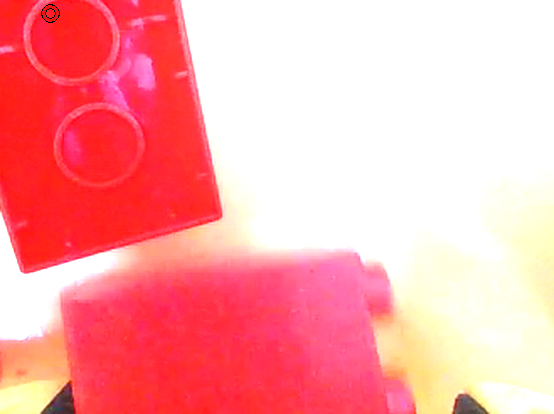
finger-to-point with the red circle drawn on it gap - 6.3 cm
